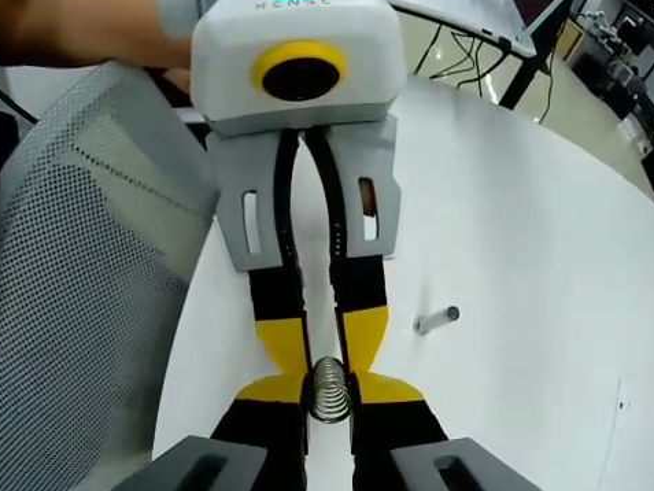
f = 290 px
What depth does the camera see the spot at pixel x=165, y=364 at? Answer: 243 mm
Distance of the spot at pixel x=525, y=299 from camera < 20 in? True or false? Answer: True
